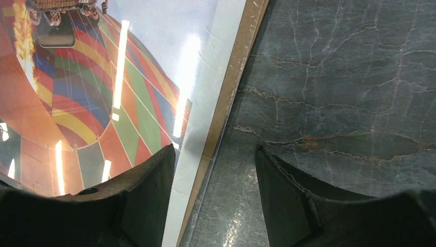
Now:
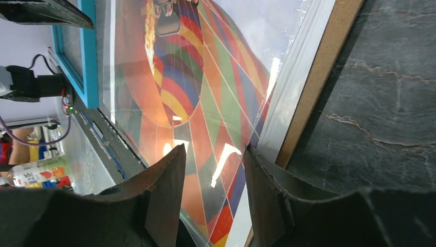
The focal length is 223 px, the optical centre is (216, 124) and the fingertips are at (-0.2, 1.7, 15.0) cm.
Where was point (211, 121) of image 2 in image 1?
[127, 140]
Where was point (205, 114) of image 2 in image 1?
[119, 134]
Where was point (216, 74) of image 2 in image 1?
[130, 94]
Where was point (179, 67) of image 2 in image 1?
[79, 85]
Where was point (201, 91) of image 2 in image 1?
[112, 111]
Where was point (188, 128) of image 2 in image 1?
[99, 149]
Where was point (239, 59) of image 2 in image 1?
[155, 82]
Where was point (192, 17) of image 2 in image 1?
[91, 34]
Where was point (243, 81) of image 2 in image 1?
[161, 102]
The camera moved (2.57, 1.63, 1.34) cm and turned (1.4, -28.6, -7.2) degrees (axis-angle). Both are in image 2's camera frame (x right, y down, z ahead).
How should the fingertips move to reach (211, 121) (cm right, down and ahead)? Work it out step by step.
Match in image 1: (127, 140)
Lens distortion: small
With the camera's turn undone = (127, 140) rotated by (-1.4, 28.6, 7.2) degrees = (241, 141)
Shift in x = 241 - 211 = 30 px
Pixels from centre = 241 - 216 = 25 px
Depth = (focal length × move right - pixels from centre × move ahead) / shift = (223 × 2.57 - 25 × 1.34) / 30 = (573.11 - 33.5) / 30 = 539.61 / 30 = 18.0 cm
Right of the camera = (x - centre x) × depth / focal length = (211 - 216) × 18.0 / 223 = -0.4 cm
Down from the camera = (y - centre y) × depth / focal length = (121 - 124) × 18.0 / 223 = -0.2 cm
Offset = (right, down, depth) - fingertips = (-0.4, -0.2, 18.0) - (-0.2, 1.7, 15.0) = (-0.2, -1.9, 3.0) cm
Is that point where the fingertips would close? no
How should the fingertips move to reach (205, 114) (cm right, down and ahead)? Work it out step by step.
Match in image 1: (119, 134)
Lens distortion: small
With the camera's turn undone = (119, 134) rotated by (-1.4, 28.6, 7.2) degrees = (235, 134)
Shift in x = 235 - 205 = 30 px
Pixels from centre = 235 - 216 = 19 px
Depth = (focal length × move right - pixels from centre × move ahead) / shift = (223 × 2.57 - 19 × 1.34) / 30 = (573.11 - 25.46) / 30 = 547.65 / 30 = 18.3 cm
Right of the camera = (x - centre x) × depth / focal length = (205 - 216) × 18.3 / 223 = -0.9 cm
Down from the camera = (y - centre y) × depth / focal length = (114 - 124) × 18.3 / 223 = -0.8 cm
Offset = (right, down, depth) - fingertips = (-0.9, -0.8, 18.3) - (-0.2, 1.7, 15.0) = (-0.7, -2.5, 3.3) cm
Is that point where the fingertips would close? no
